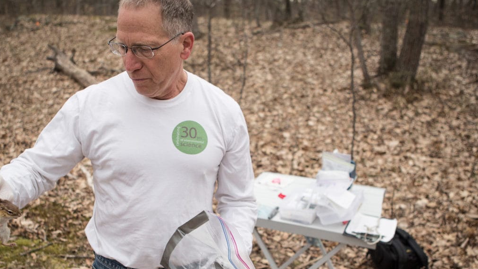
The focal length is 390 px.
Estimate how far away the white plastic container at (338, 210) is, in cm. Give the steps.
Opposite edges: (314, 209), (363, 200)
Physical span ≈ 40.1 cm
Span in the image = √((363 − 314)² + (209 − 200)²) = 50 px
Distance from the camera = focal length × physical span ÷ span in the image = 390 × 40.1 ÷ 50 = 312.8 cm
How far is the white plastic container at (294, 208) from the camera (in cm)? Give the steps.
Opposite edges: (278, 212), (315, 212)
Physical span ≈ 31.8 cm
Span in the image = 315 − 278 = 37 px
Distance from the camera = focal length × physical span ÷ span in the image = 390 × 31.8 ÷ 37 = 335.2 cm
